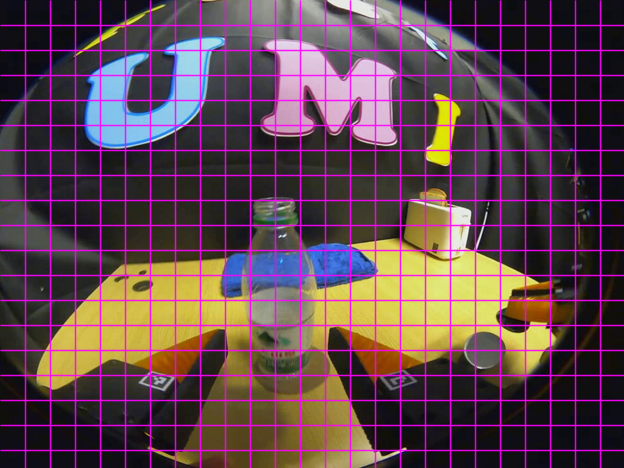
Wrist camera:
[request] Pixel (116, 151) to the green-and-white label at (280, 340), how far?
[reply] 0.482 meters
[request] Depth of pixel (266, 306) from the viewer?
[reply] 0.146 meters
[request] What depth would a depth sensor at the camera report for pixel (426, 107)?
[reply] 0.467 meters
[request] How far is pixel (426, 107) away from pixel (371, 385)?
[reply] 0.748 meters
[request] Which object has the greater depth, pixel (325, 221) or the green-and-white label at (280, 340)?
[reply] Pixel (325, 221)
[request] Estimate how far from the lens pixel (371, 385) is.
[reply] 0.072 meters
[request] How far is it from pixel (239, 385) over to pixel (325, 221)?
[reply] 0.447 meters
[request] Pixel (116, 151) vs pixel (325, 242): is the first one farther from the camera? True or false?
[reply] False
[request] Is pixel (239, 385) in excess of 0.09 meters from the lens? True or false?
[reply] True
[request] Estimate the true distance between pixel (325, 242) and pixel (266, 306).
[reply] 0.430 meters
